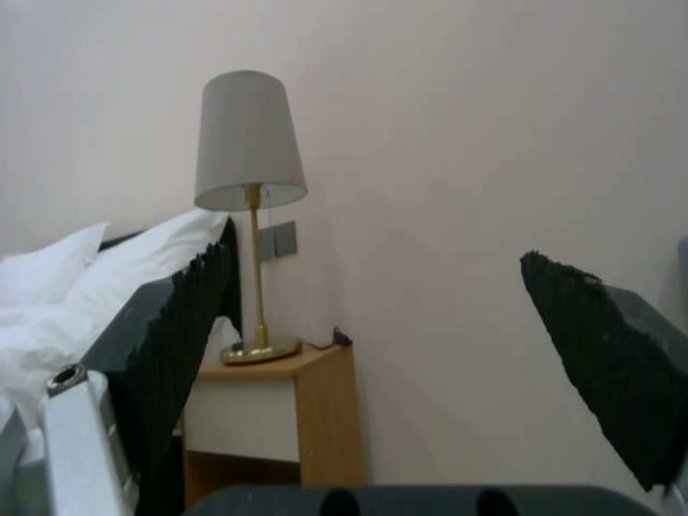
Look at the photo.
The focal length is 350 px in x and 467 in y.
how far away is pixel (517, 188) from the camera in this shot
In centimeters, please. It's about 94.5 centimeters away.
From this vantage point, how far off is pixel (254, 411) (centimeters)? Its depth is about 82.8 centimeters.
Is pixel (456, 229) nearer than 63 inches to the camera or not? Yes
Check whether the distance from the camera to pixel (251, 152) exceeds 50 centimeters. Yes
